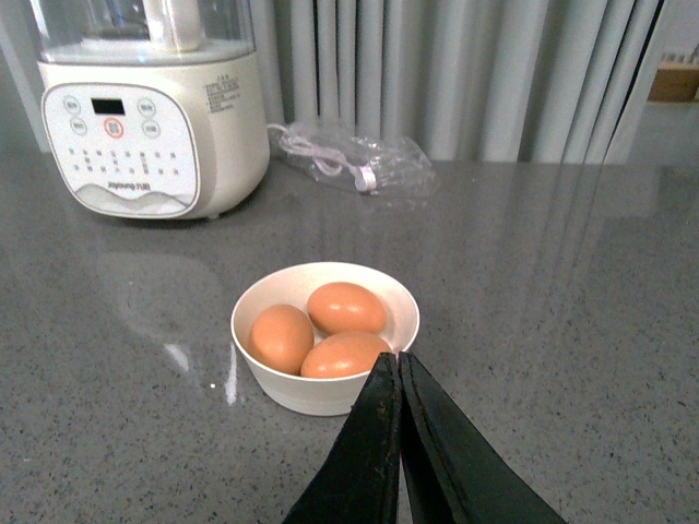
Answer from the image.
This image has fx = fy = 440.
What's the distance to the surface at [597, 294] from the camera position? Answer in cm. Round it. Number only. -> 37
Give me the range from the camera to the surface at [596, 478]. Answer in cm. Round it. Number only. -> 23
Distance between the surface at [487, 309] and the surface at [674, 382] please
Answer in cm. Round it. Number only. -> 13
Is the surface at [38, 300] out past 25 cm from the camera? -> Yep.
